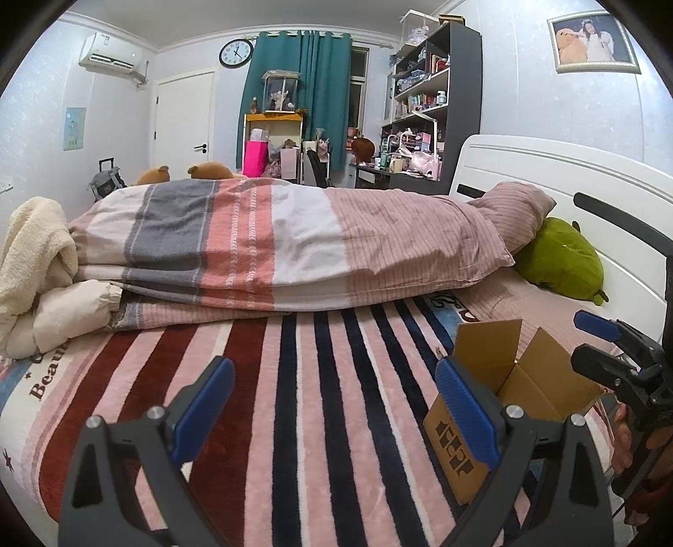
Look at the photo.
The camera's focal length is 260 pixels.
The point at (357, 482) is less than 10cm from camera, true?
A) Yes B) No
B) No

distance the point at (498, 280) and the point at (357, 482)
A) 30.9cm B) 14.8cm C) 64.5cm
C) 64.5cm

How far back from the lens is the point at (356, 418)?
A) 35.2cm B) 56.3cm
A) 35.2cm

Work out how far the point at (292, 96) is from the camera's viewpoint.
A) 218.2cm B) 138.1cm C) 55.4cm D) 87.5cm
A) 218.2cm

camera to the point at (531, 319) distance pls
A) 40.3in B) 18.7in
B) 18.7in

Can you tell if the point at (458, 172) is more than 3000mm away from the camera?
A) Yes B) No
B) No

